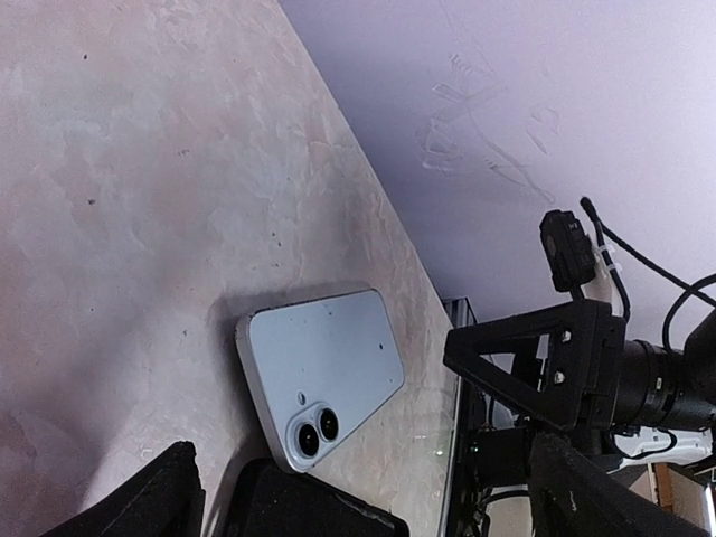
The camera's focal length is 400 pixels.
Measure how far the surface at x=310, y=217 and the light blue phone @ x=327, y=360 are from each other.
~90 millimeters
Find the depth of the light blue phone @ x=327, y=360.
~189 millimeters
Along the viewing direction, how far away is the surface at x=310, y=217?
~236 millimeters
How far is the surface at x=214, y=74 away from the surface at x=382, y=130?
~245 millimeters
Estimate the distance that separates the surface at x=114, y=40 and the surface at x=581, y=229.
~291 millimeters
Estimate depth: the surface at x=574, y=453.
~76 millimeters
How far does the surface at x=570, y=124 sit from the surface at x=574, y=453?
~371 millimeters
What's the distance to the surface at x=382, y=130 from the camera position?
~404 millimeters
